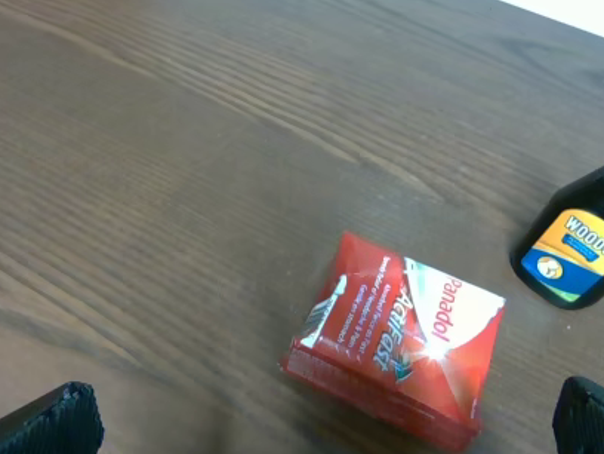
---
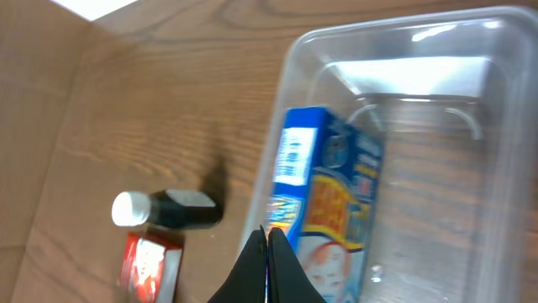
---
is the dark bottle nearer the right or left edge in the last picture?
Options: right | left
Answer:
left
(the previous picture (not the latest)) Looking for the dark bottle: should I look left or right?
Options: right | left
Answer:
right
